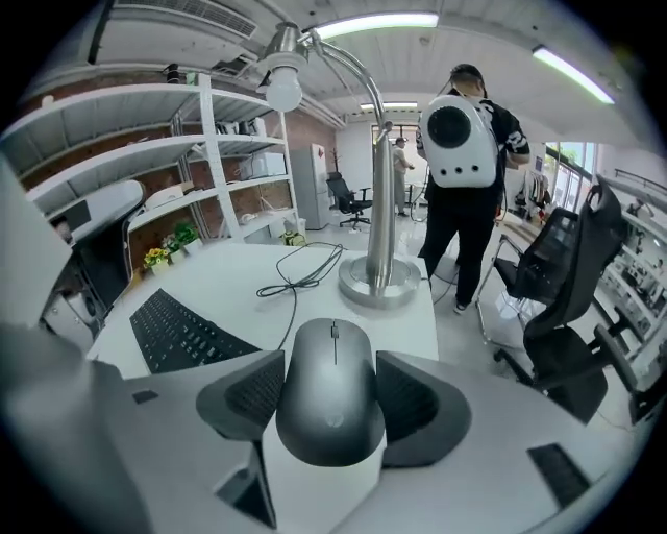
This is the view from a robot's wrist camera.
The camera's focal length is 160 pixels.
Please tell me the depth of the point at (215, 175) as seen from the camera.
0.9 m
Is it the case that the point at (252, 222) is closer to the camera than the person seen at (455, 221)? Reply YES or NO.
NO
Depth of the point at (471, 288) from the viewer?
0.9 m
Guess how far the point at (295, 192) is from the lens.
2.6 m
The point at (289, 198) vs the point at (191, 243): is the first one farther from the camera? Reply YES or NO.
YES
